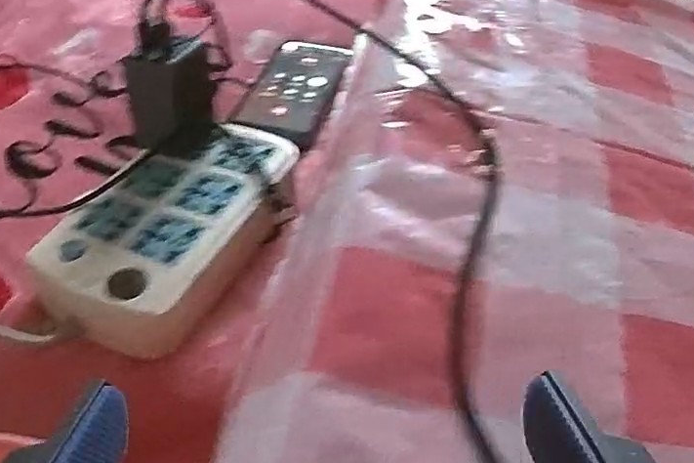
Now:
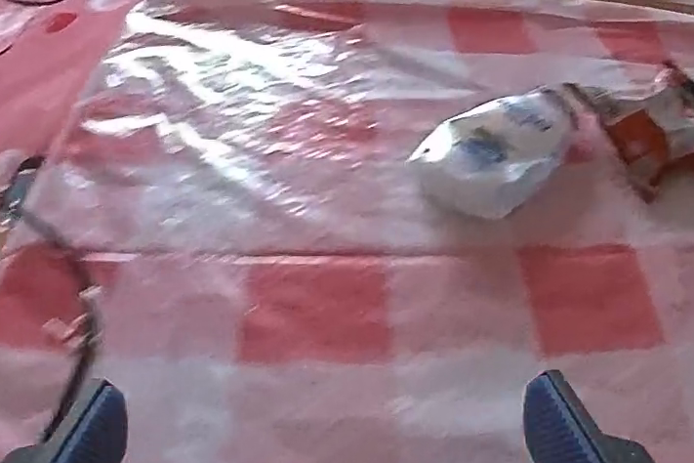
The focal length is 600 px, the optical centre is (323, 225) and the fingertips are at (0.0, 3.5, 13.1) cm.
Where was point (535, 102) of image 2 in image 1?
out of view
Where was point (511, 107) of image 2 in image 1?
out of view
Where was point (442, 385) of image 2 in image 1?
out of view
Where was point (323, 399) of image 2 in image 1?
[675, 251]
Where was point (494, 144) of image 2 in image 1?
out of view
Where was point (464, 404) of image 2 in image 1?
out of view
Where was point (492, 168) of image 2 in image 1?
out of view
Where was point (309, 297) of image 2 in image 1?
[651, 182]
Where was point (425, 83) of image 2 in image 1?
[688, 63]
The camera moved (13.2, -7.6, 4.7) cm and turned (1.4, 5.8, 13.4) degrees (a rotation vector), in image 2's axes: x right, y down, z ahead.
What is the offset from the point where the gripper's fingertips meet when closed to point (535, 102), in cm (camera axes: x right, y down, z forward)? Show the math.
In image 1: out of view, so can't triangulate
Depth ≈ 28.3 cm
Right of the camera ≈ 10.6 cm
Down from the camera ≈ -6.2 cm
Offset = (right, down, depth) - fingertips = (10.6, -6.2, 28.3) - (0.0, 3.5, 13.1) = (10.6, -9.7, 15.2) cm
Between the fingers? no
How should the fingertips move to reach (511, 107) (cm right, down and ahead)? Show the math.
In image 1: out of view, so can't triangulate
Depth ≈ 28.1 cm
Right of the camera ≈ 9.3 cm
Down from the camera ≈ -5.8 cm
Offset = (right, down, depth) - fingertips = (9.3, -5.8, 28.1) - (0.0, 3.5, 13.1) = (9.3, -9.3, 15.0) cm
Between the fingers? no
